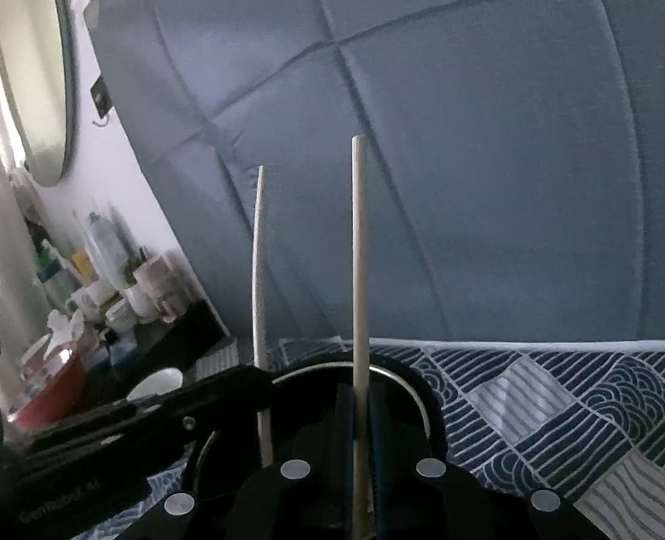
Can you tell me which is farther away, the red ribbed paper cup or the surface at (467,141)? Red ribbed paper cup not found
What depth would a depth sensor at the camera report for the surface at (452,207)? 300 millimetres
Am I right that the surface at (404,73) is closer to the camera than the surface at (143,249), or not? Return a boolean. True
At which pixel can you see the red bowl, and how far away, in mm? (49,392), 388 millimetres
